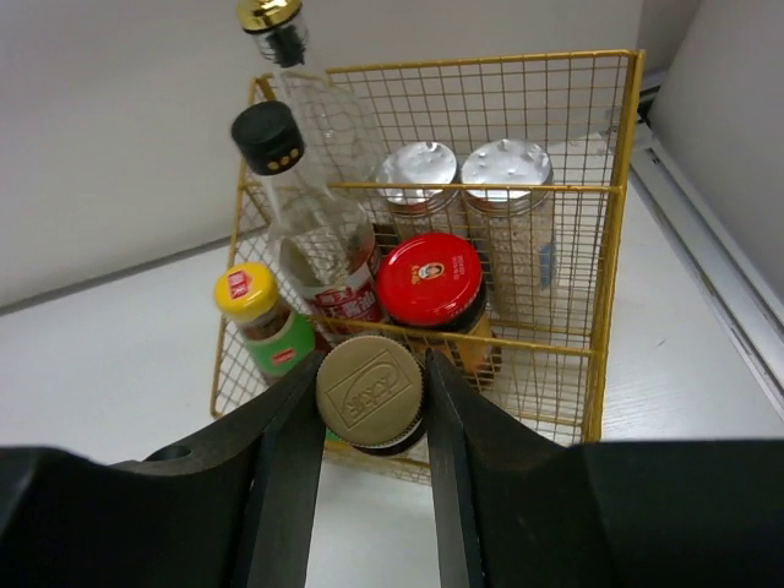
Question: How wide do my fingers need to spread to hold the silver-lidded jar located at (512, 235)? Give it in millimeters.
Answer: About 54 millimeters

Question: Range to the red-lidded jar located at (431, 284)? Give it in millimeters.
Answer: About 291 millimeters

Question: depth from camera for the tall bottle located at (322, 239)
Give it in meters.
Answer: About 0.28 meters

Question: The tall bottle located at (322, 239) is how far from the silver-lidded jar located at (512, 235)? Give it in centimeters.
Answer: About 13 centimeters

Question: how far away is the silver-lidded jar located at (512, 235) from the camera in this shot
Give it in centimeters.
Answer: About 32 centimeters

